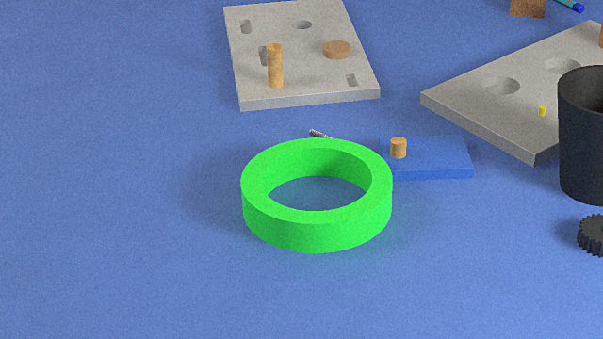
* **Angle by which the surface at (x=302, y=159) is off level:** 90°
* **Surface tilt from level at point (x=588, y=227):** 0°
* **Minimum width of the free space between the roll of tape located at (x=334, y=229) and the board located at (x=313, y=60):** 9 cm
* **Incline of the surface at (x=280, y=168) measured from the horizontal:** 90°
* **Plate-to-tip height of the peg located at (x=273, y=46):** 3 cm
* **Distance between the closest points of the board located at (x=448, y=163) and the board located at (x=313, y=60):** 7 cm
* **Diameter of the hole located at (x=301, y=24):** 2 cm
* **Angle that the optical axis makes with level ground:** 34°
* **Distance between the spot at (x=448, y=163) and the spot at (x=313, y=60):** 19 cm
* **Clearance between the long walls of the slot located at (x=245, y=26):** 1 cm
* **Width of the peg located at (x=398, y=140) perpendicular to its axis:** 1 cm
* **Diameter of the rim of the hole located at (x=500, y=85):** 3 cm
